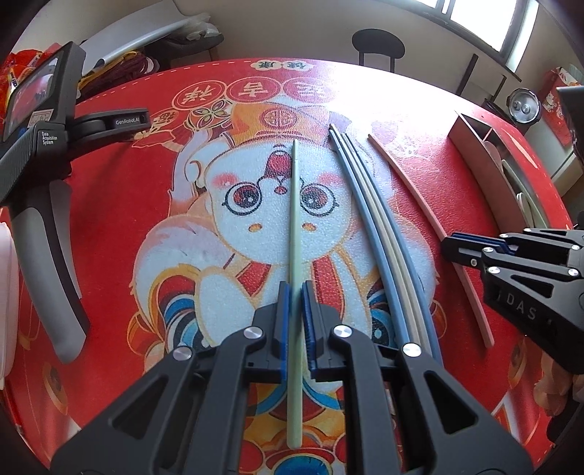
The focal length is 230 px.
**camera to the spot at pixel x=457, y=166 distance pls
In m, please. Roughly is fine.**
Looks like 0.21 meters.

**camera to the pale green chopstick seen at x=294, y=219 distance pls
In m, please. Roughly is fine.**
Looks like 0.16 meters.

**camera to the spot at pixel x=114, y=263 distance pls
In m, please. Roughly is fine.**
Looks like 0.13 meters.

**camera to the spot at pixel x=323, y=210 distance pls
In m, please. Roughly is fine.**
Looks like 0.16 meters.

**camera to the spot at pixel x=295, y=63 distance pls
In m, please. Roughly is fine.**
Looks like 0.30 meters.

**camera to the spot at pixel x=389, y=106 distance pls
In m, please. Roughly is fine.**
Looks like 0.25 meters.

